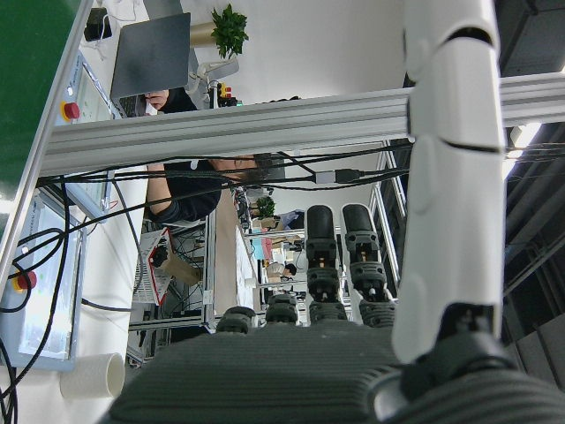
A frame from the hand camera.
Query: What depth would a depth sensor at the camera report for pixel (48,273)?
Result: Around 73.0 centimetres.
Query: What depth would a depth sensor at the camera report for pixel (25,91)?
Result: Around 32.4 centimetres.
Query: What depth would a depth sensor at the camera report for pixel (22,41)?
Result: Around 32.6 centimetres.
